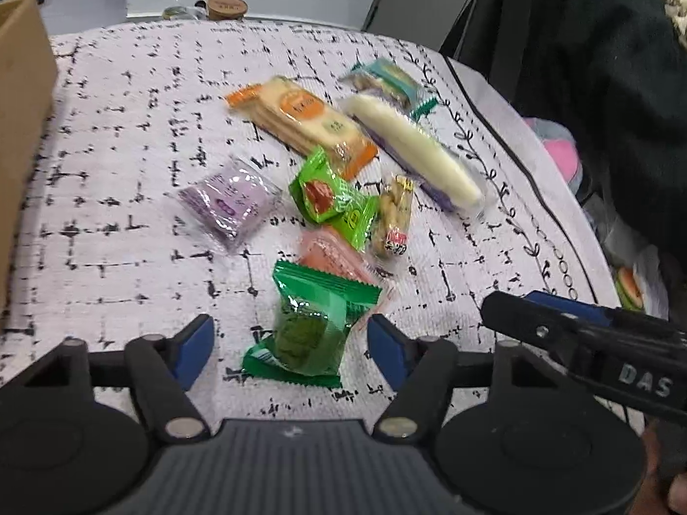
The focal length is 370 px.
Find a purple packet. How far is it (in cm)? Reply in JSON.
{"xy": [228, 201], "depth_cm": 19.1}
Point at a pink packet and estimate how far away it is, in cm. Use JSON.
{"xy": [331, 253], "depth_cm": 19.1}
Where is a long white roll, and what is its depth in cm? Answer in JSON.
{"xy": [414, 148], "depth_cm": 23.9}
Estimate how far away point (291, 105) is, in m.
0.24
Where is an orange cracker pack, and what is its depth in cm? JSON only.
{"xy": [301, 116], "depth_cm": 23.2}
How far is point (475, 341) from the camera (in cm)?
19.5
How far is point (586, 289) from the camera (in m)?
0.22
